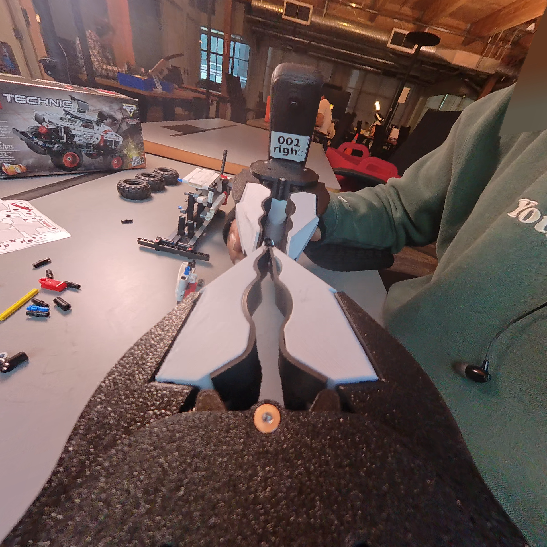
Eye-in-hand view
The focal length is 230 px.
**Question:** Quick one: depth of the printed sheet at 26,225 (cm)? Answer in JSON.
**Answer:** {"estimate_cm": 30.8}

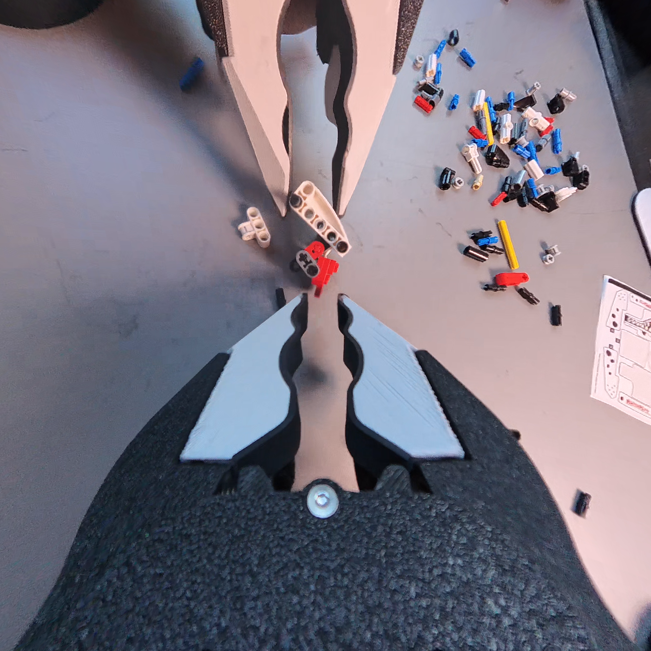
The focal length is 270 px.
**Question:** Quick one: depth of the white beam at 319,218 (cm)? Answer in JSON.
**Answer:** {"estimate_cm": 13.9}

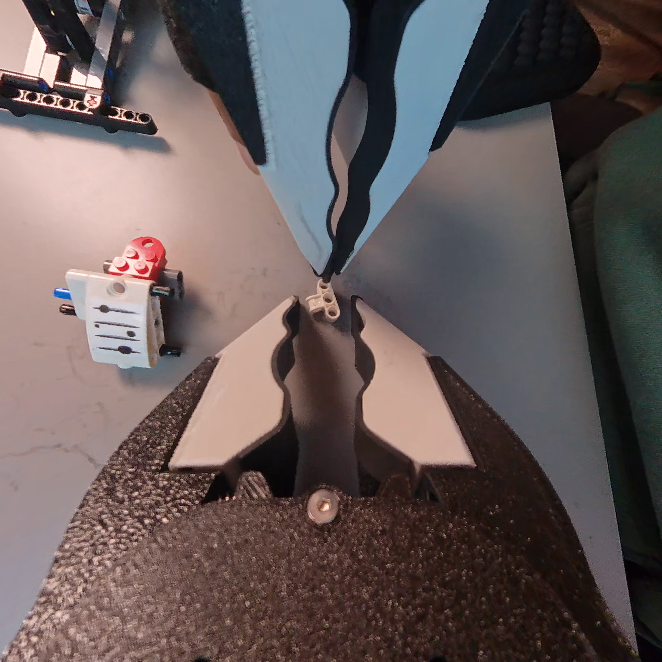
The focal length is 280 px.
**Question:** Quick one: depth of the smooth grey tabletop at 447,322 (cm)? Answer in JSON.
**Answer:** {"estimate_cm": 16.6}

